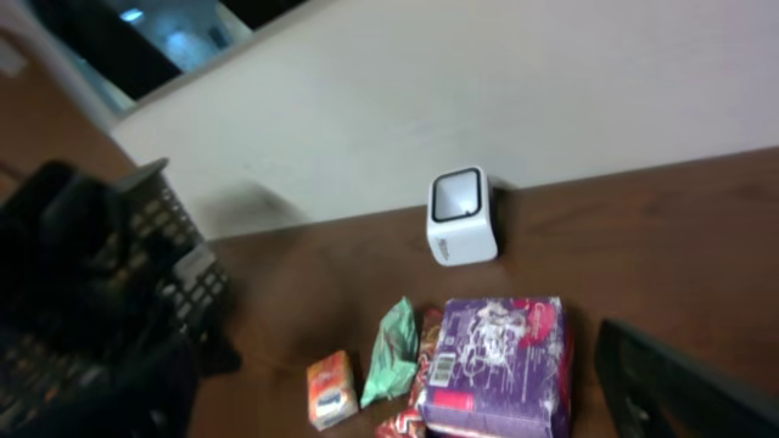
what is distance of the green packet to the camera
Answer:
0.416 metres
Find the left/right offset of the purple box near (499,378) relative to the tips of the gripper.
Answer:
Right: 0.093 metres
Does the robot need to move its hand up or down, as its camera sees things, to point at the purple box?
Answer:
Down
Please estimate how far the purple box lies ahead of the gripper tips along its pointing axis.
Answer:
0.169 metres
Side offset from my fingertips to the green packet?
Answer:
Right: 0.007 metres
